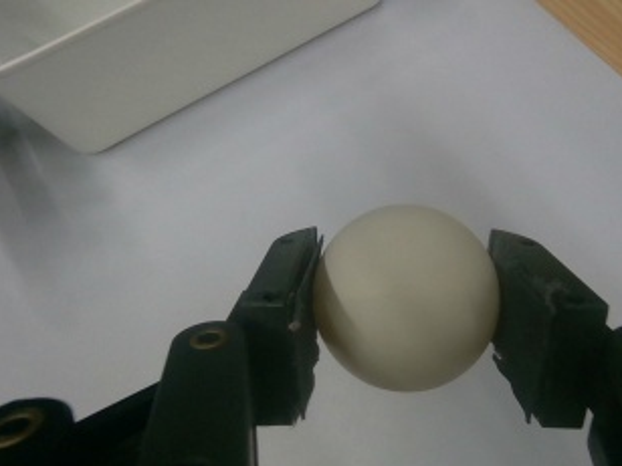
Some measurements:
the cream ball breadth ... 0.038 m
